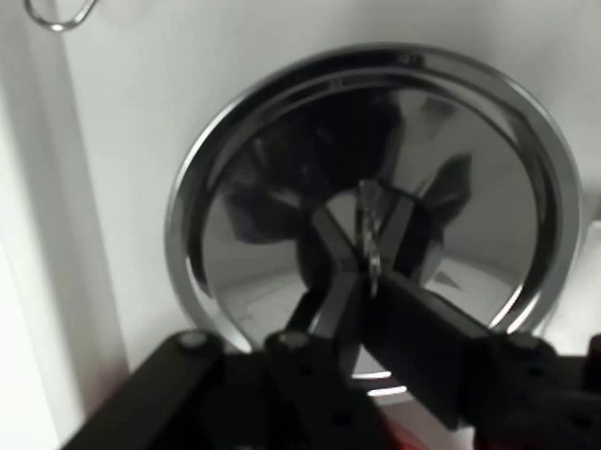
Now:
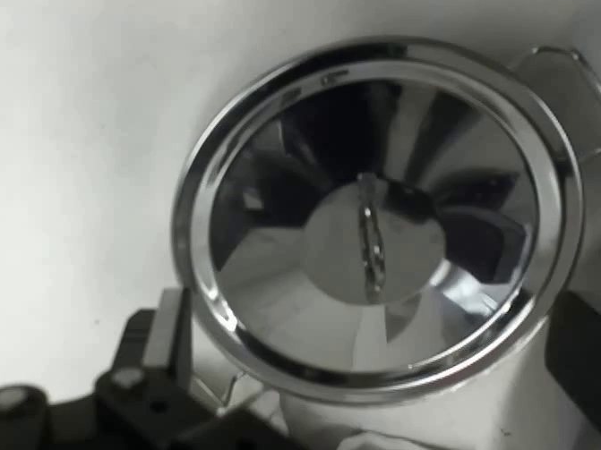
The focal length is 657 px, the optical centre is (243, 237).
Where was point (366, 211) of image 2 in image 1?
moved
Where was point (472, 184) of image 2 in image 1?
moved
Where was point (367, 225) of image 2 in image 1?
moved
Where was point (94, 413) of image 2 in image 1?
on the gripper
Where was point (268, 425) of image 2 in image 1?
on the gripper
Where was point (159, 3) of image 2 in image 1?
out of view
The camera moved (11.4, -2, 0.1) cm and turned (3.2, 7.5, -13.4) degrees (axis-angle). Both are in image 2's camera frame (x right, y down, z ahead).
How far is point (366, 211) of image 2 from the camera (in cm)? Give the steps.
Same point in image 1: it moved, so can't triangulate
Depth: about 16.8 cm
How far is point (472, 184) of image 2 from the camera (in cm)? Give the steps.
Same point in image 1: it moved, so can't triangulate
Depth: about 16.3 cm
